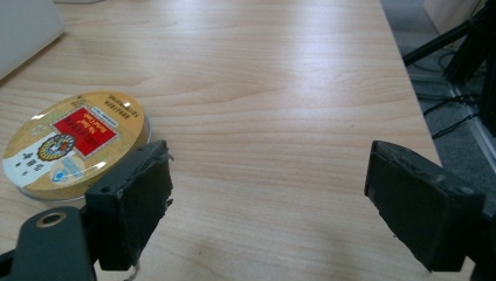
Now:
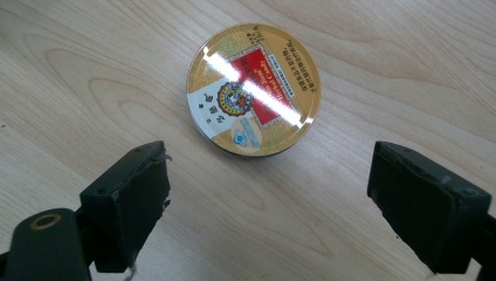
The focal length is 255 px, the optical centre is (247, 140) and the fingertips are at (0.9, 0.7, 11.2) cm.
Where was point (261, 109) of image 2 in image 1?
[84, 145]
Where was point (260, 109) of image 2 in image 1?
[83, 145]
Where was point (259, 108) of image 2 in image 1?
[82, 145]
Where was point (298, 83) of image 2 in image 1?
[121, 116]
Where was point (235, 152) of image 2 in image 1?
[52, 189]
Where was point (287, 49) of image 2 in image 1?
[108, 100]
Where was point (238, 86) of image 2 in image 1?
[60, 137]
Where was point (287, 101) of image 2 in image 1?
[111, 130]
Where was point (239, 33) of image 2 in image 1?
[63, 105]
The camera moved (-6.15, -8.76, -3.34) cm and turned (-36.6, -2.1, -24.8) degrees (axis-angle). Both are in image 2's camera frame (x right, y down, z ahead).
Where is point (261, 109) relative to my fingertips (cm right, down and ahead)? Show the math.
In image 1: (84, 145)
Lens distortion: small
Without the rotation = (84, 145) rotated by (36.6, 2.1, 24.8) degrees = (103, -135)
Shift in y = -135 − 109 = -244 px
Pixels from centre = -135 − 140 = -275 px
Depth = (focal length × move down − pixels from centre × move ahead) ÷ shift = (255 × (-8.76) − (-275) × (-3.34)) ÷ (-244) = (-2233.8 − 918.5) ÷ (-244) = -3152.3 ÷ (-244) = 12.9 cm
Right of the camera = (x − centre x) × depth ÷ focal length = (261 − 247) × 12.9 ÷ 255 = 0.7 cm
Down from the camera = (y − centre y) × depth ÷ focal length = (109 − 140) × 12.9 ÷ 255 = -1.6 cm
Offset = (right, down, depth) − fingertips = (0.7, -1.6, 12.9) − (0.9, 0.7, 11.2) = (-0.2, -2.3, 1.7) cm
Is that point where the fingertips would close? no
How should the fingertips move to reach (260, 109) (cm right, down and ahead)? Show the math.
In image 1: (83, 145)
Lens distortion: small
Without the rotation = (83, 145) rotated by (36.6, 2.1, 24.8) degrees = (102, -136)
Shift in y = -136 − 109 = -245 px
Pixels from centre = -136 − 140 = -276 px
Depth = (focal length × move down − pixels from centre × move ahead) ÷ shift = (255 × (-8.76) − (-276) × (-3.34)) ÷ (-245) = (-2233.8 − 921.84) ÷ (-245) = -3155.64 ÷ (-245) = 12.9 cm
Right of the camera = (x − centre x) × depth ÷ focal length = (260 − 247) × 12.9 ÷ 255 = 0.7 cm
Down from the camera = (y − centre y) × depth ÷ focal length = (109 − 140) × 12.9 ÷ 255 = -1.6 cm
Offset = (right, down, depth) − fingertips = (0.7, -1.6, 12.9) − (0.9, 0.7, 11.2) = (-0.2, -2.3, 1.7) cm
Is that point where the fingertips would close? no
